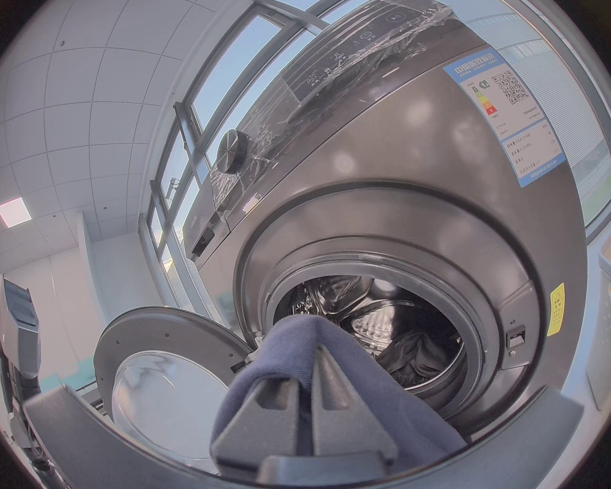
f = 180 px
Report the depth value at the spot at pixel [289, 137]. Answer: 164 mm
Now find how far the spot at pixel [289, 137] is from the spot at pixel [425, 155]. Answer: 128 mm
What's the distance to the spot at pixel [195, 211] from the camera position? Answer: 308 mm
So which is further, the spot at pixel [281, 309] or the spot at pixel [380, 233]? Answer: the spot at pixel [281, 309]
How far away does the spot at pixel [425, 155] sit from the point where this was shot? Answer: 113 mm
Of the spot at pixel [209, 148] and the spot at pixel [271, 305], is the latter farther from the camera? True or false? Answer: false
